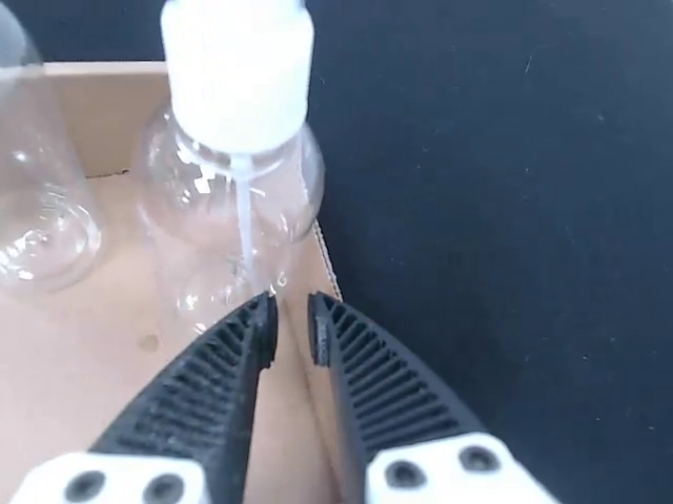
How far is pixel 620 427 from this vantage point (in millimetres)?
190

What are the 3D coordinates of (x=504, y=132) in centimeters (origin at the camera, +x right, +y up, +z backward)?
(9.0, 5.9, -24.8)

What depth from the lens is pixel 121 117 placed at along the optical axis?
0.17 m

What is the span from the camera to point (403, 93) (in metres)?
0.24

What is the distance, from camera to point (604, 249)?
230 millimetres

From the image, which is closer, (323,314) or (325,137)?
(323,314)

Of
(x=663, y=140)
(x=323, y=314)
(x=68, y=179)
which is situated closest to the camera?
(x=323, y=314)

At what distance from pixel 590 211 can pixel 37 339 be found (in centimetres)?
24.3

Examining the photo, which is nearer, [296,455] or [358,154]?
[296,455]

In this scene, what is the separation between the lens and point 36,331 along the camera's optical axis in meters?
0.15

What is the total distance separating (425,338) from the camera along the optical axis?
187 mm

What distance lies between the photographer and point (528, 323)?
20.1 centimetres

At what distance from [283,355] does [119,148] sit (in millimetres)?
98

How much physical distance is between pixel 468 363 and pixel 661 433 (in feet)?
0.29

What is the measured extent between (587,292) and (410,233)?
0.09 meters

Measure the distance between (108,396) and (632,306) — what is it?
0.22 meters

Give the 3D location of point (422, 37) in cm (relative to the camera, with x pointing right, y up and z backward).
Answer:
(5.1, 11.7, -26.8)

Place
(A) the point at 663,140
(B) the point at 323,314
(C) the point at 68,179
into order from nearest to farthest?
(B) the point at 323,314
(C) the point at 68,179
(A) the point at 663,140

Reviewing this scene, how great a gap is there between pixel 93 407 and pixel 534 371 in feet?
0.53

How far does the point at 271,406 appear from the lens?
0.16m

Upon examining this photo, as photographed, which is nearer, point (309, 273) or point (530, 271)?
point (309, 273)

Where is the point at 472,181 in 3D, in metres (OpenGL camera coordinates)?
(0.068, 0.032, -0.228)

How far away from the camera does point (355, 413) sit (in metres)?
0.09
